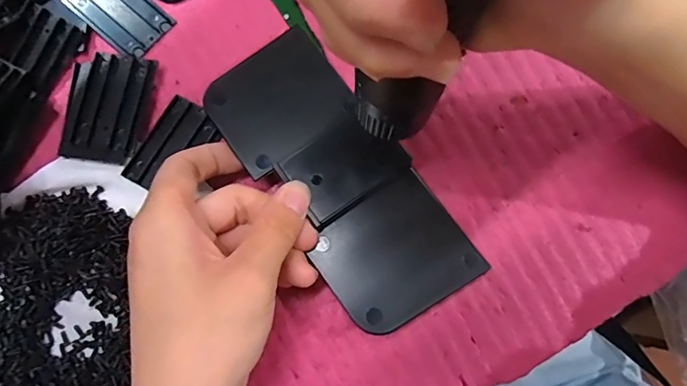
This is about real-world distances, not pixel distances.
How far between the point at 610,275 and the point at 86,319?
0.898 feet

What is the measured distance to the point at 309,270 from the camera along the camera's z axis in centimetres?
21.9

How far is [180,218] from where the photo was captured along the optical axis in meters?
0.19

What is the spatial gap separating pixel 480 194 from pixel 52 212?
0.23 metres

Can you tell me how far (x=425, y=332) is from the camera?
24.3 centimetres

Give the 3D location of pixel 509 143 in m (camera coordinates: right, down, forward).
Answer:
(0.092, -0.028, 0.261)

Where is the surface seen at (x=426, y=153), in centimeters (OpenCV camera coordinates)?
(4.6, -2.2, 26.3)

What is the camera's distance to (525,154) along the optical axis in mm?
259

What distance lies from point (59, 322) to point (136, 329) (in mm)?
95

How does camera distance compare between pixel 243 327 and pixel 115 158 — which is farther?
pixel 115 158

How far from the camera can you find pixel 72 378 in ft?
0.77

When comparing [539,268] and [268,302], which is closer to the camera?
[268,302]

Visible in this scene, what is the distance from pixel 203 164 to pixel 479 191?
5.71 inches

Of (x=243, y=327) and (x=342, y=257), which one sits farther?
(x=342, y=257)

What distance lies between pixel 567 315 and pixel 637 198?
2.93 inches

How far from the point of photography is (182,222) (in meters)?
0.19

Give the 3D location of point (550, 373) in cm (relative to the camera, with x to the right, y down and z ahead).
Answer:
(18.4, 16.0, 41.9)

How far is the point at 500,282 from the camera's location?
247 millimetres

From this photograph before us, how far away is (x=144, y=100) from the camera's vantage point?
10.54 inches

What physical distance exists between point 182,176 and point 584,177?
208 millimetres

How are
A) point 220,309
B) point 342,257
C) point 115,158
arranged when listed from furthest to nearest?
point 115,158 > point 342,257 > point 220,309

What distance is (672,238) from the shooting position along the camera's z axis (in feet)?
0.84

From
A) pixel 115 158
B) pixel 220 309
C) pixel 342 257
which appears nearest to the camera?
pixel 220 309
